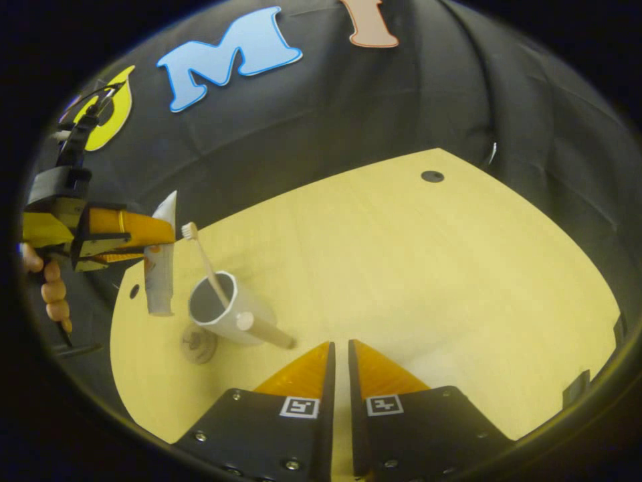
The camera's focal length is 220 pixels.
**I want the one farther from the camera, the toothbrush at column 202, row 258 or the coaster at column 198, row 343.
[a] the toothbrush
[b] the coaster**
[b] the coaster

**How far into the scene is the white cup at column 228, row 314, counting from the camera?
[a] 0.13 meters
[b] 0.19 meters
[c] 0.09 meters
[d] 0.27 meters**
[b] 0.19 meters

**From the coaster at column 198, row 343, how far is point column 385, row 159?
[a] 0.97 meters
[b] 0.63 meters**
[b] 0.63 meters

